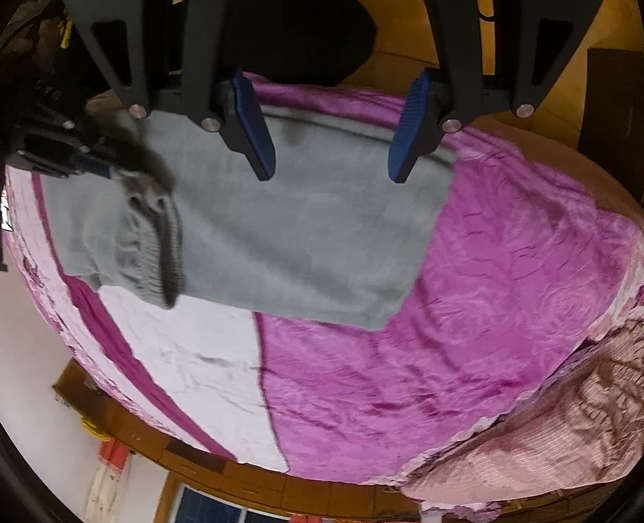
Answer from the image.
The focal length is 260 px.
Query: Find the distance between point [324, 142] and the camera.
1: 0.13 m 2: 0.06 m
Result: 1
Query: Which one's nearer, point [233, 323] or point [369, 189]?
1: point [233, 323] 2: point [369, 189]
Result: 2
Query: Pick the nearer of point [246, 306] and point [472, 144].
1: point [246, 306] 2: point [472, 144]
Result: 2
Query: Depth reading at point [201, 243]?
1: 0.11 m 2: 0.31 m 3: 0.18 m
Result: 3
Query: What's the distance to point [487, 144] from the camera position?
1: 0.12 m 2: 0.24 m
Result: 1
